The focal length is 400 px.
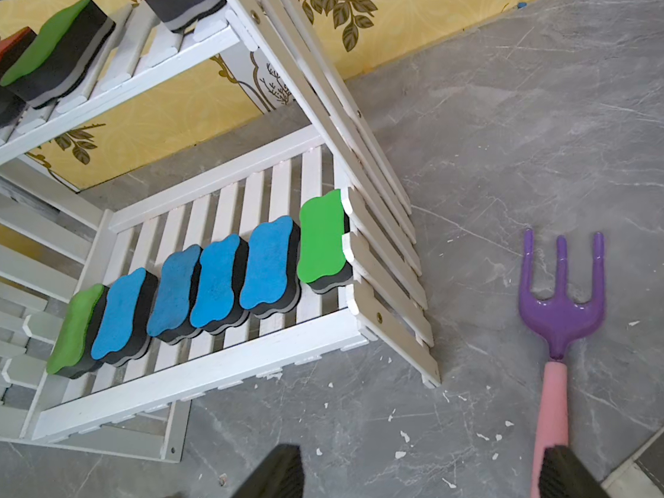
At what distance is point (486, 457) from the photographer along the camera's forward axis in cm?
30.4

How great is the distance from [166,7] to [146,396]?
0.776ft

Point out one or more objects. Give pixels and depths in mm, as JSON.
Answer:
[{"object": "purple fork", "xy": [560, 299], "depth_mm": 321}]

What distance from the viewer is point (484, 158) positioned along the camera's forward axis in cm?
44.3

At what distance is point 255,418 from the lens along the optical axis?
433 millimetres

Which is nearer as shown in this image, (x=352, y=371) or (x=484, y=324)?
(x=484, y=324)

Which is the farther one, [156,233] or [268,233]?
[156,233]

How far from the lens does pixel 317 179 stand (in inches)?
14.13

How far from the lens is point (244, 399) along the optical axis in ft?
1.48

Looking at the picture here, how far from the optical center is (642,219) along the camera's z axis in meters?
0.32

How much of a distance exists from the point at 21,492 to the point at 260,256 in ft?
1.48

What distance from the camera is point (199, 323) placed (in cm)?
31.3

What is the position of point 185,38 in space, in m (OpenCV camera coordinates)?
(-0.076, -0.107, 0.235)

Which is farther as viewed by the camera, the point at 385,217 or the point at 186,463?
the point at 186,463

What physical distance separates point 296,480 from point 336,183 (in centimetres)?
26.6

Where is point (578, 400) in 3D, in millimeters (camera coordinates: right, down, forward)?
(194, 112, 286)

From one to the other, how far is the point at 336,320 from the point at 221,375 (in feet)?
0.29

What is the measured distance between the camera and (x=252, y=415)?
0.44m
